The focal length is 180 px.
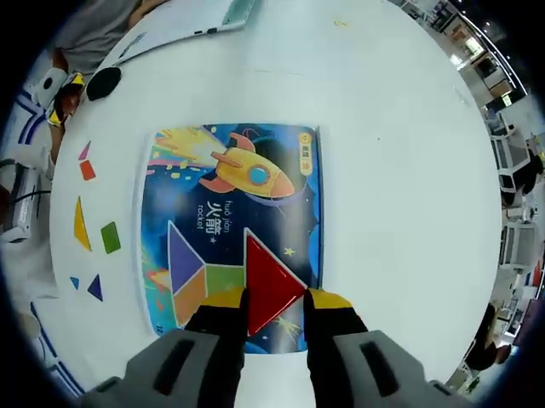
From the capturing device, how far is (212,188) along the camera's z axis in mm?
133

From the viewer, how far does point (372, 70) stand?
0.189m

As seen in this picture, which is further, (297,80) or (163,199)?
(297,80)

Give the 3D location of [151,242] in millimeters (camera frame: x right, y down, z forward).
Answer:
(-105, 32, 124)

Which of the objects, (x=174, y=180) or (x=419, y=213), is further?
(x=419, y=213)

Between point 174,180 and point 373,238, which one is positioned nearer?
point 174,180

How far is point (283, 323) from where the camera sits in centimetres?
12.3

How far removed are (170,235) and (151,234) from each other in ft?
0.069

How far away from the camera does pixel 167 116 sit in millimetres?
159

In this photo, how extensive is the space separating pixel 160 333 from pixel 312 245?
6.65 inches

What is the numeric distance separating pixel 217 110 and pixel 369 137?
0.169 m

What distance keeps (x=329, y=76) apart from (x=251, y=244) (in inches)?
8.55

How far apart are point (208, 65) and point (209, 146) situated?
140 mm

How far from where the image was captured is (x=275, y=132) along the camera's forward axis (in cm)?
14.2

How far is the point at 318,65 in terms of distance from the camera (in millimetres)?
180

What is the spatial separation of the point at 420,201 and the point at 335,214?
13.1 centimetres

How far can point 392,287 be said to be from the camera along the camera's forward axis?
0.161 metres

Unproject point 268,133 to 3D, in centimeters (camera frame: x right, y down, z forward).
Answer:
(-0.5, -6.0, 14.1)

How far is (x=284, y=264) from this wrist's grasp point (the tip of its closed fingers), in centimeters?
1.2

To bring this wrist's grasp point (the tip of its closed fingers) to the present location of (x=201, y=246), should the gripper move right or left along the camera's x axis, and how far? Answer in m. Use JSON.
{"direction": "left", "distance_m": 0.068}

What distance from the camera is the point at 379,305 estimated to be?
15.7 centimetres

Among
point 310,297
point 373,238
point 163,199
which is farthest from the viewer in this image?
point 373,238

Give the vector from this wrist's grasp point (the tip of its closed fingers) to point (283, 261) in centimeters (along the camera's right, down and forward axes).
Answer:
(-0.5, -1.4, 0.2)

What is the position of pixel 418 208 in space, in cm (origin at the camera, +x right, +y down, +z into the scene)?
(18.1, 0.4, 17.4)

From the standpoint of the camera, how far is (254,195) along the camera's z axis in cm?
13.4

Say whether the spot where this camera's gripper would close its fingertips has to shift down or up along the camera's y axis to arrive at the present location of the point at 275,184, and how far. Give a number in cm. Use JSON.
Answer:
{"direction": "up", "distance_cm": 7.1}

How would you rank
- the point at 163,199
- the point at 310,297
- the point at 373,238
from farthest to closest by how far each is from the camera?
the point at 373,238, the point at 163,199, the point at 310,297
